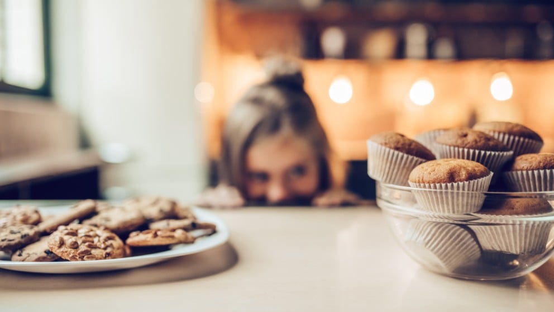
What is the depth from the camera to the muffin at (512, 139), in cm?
50.2
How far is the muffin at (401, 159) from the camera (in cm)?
50.0
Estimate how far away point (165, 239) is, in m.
0.50
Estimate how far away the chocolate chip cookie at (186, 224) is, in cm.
56.1
